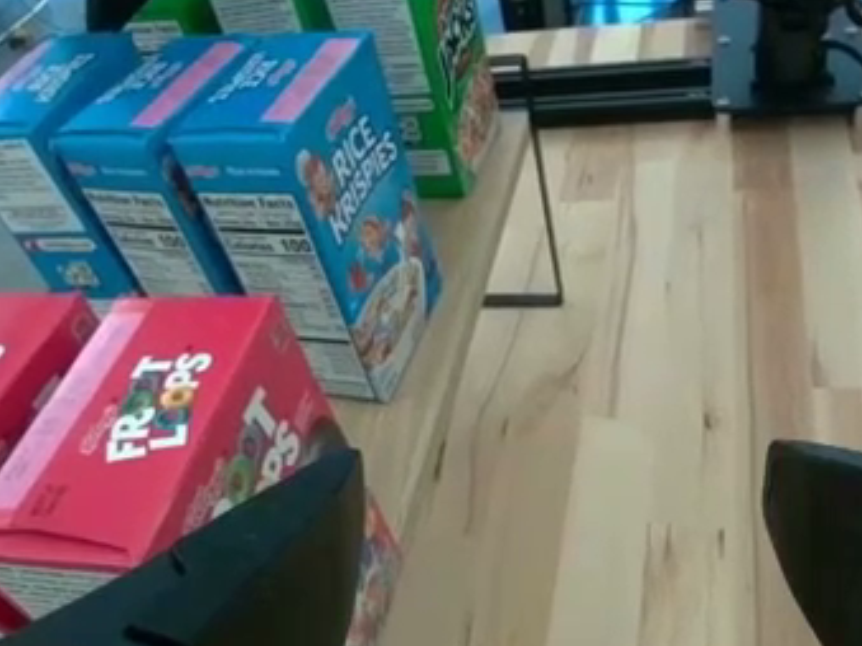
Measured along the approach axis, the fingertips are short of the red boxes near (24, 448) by 5.3 cm.
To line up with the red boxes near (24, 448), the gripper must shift left.
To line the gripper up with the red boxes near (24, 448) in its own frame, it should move 10.5 cm to the left and 2.3 cm down.
